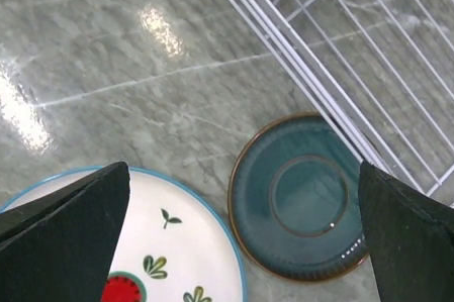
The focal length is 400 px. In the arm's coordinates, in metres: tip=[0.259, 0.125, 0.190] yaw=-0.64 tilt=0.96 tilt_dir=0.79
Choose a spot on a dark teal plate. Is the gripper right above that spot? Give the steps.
Dark teal plate: at (293, 183)
Spot straight below the gripper: (209, 160)
Error right in the image ~ 0.070 m
Error up in the image ~ -0.020 m
Image right, in the arm's axes = (cos(yaw), sin(yaw)) = (cos(-0.64), sin(-0.64)) = (0.802, -0.597)
Image up, in the arm's axes = (-sin(yaw), cos(yaw)) = (0.597, 0.802)
Move = error right * image right + error up * image up = 0.070 * (0.802, -0.597) + (-0.020) * (0.597, 0.802) = (0.044, -0.058) m
New position = tip + move = (0.259, 0.125) + (0.044, -0.058) = (0.303, 0.067) m
Length of the move = sqrt(0.044**2 + (-0.058)**2) = 0.073 m
Lined up (within 0.02 m)? 0.073 >= 0.02, so no
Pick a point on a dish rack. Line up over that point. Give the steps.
Dish rack: at (413, 4)
Spot straight below the gripper: (209, 160)
Error right in the image ~ 0.188 m
Error up in the image ~ 0.143 m
Image right, in the arm's axes = (cos(yaw), sin(yaw)) = (cos(-0.64), sin(-0.64)) = (0.802, -0.597)
Image up, in the arm's axes = (-sin(yaw), cos(yaw)) = (0.597, 0.802)
Move = error right * image right + error up * image up = 0.188 * (0.802, -0.597) + 0.143 * (0.597, 0.802) = (0.236, 0.002) m
New position = tip + move = (0.259, 0.125) + (0.236, 0.002) = (0.495, 0.127) m
Length of the move = sqrt(0.236**2 + 0.002**2) = 0.236 m
Already lined up (within 0.02 m)? 0.236 >= 0.02, so no
